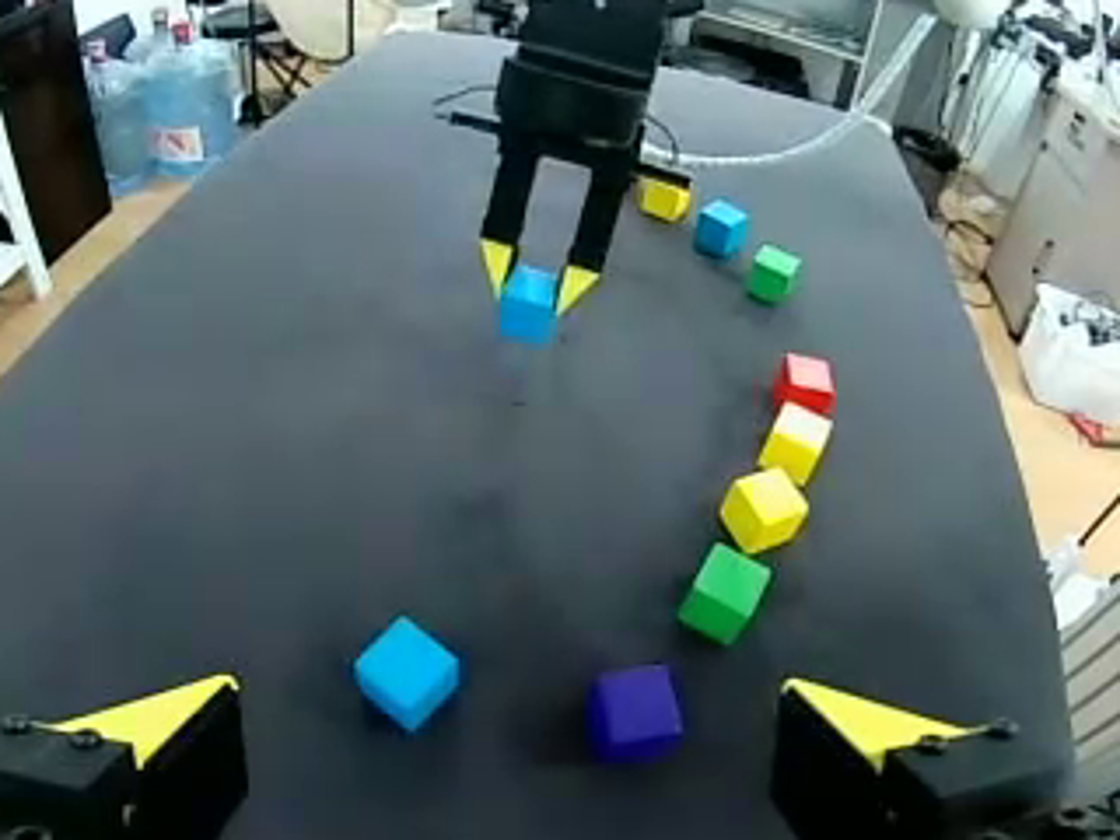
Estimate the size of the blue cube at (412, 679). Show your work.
Physical size ≈ 3.7 cm
Endpoints: (371, 642), (439, 703)
Size in pixels = √((439 − 371)² + (703 − 642)²) = 91 px
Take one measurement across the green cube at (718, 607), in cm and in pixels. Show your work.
Physical size ≈ 4.0 cm
Endpoints: (705, 635), (744, 556)
Size in pixels = √((744 − 705)² + (635 − 556)²) = 88 px
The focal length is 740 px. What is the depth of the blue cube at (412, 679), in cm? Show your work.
Distance = focal length × physical size ÷ size in pixels = 740 × 3.7 ÷ 91 = 30.1 cm
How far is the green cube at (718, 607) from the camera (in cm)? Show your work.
Distance = focal length × physical size ÷ size in pixels = 740 × 4.0 ÷ 88 = 33.6 cm
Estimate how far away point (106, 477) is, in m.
0.365
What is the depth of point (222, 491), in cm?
36.7
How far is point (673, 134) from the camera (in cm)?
72.4
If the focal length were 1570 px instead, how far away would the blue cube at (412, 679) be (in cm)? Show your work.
Distance = focal length × physical size ÷ size in pixels = 1570 × 3.7 ÷ 91 = 63.8 cm
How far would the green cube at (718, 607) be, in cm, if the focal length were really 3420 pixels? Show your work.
Distance = focal length × physical size ÷ size in pixels = 3420 × 4.0 ÷ 88 = 155.5 cm
